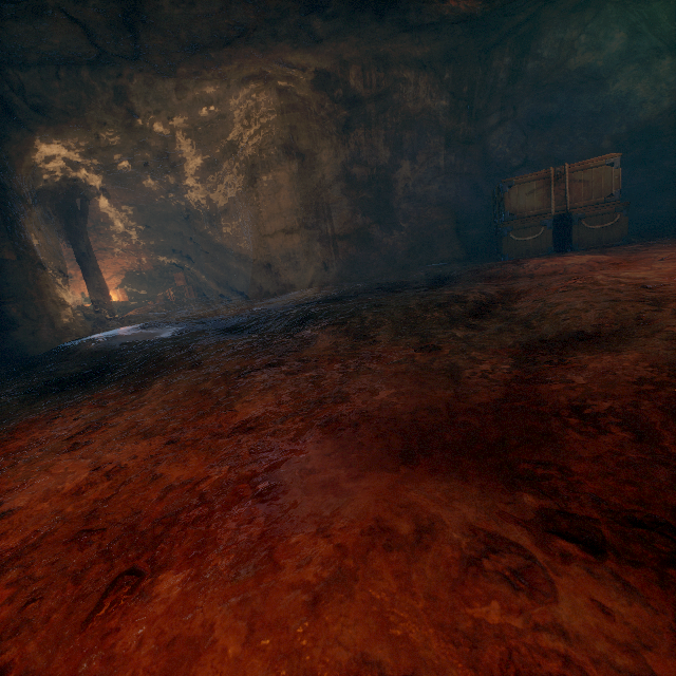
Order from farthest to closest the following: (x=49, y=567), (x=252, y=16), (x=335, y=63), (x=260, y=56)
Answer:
(x=335, y=63) > (x=260, y=56) > (x=252, y=16) > (x=49, y=567)

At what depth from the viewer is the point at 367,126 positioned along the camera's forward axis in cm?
953

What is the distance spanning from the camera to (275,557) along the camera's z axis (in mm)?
914

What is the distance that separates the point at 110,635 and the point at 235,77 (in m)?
9.95

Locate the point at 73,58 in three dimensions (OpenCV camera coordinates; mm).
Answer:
(-4972, -5250, 6352)

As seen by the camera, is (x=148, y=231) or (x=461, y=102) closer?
(x=461, y=102)

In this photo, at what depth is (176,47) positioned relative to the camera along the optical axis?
21.5 feet

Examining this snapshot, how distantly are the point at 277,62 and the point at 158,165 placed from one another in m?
5.18

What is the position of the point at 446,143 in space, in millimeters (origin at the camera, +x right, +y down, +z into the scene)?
(3308, -5955, 10328)

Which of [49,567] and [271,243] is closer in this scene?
[49,567]

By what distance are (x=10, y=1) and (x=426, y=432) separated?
8.06 metres

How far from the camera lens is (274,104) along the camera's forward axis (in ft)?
27.9

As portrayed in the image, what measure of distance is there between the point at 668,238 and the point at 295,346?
7.73 meters

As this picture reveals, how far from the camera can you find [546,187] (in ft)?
22.6

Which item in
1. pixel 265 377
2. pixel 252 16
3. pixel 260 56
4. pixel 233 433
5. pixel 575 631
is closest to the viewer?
pixel 575 631

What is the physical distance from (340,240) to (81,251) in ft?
27.2

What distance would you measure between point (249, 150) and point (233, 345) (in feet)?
24.5

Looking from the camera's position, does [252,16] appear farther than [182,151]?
No

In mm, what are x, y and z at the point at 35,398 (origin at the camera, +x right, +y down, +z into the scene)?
(-3141, 630, 3508)

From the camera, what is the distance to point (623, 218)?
6625mm

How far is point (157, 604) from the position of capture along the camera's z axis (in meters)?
0.88

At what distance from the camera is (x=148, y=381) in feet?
9.93

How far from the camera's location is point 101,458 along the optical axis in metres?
1.80
